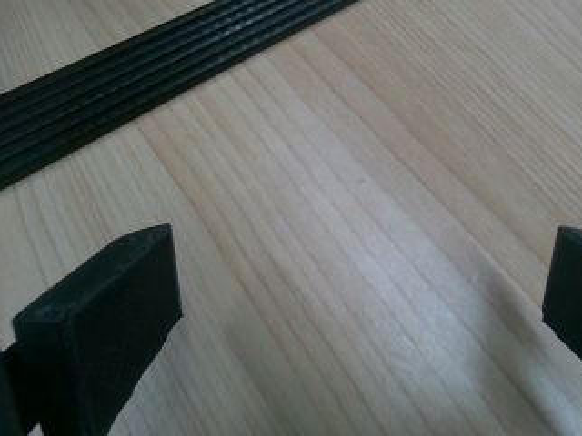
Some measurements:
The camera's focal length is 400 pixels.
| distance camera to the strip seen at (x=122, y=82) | 14.7 centimeters. |
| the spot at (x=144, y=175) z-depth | 13.4 centimeters. |
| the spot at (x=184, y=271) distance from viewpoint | 11.9 centimeters. |
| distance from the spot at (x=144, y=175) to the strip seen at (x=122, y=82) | 3.9 centimeters. |
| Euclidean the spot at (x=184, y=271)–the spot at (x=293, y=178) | 4.4 centimeters. |
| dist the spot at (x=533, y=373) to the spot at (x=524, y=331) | 1.1 centimeters. |
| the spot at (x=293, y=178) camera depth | 12.8 centimeters. |
